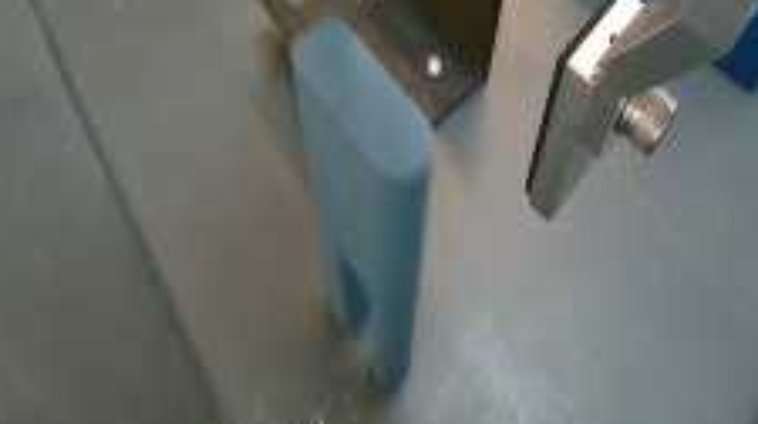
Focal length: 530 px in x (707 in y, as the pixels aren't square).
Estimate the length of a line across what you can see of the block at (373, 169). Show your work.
Physical span ~ 13.4 cm
Edge pixels: (351, 32), (407, 367)
Span in pixels = sqrt((407 - 351)**2 + (367 - 32)**2) = 340 px
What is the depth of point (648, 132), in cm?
11.7
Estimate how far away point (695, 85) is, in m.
0.362
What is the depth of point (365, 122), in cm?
15.2
